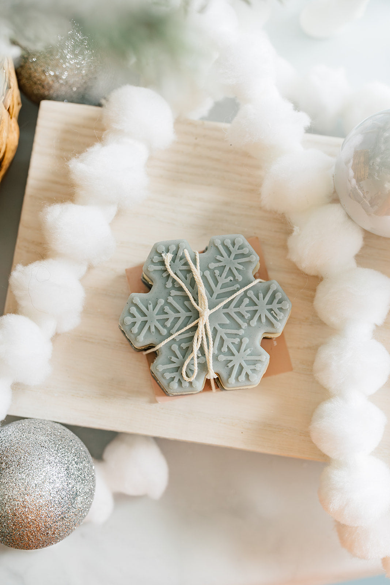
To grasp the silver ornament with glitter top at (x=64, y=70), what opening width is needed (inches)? 1.9 inches
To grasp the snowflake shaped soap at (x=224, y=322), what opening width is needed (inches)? 3.4 inches
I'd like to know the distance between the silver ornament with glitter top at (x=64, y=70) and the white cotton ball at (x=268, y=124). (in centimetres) 11.6 centimetres
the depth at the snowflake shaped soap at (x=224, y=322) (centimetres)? 31.1 centimetres
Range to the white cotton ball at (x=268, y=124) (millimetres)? 330 millimetres
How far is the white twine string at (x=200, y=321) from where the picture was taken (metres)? 0.306 metres
